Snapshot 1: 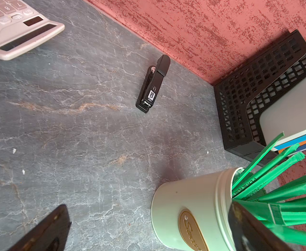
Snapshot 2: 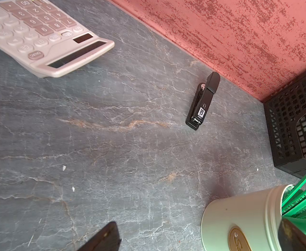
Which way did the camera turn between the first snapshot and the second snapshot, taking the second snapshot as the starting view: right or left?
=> right
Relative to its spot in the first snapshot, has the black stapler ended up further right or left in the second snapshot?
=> right
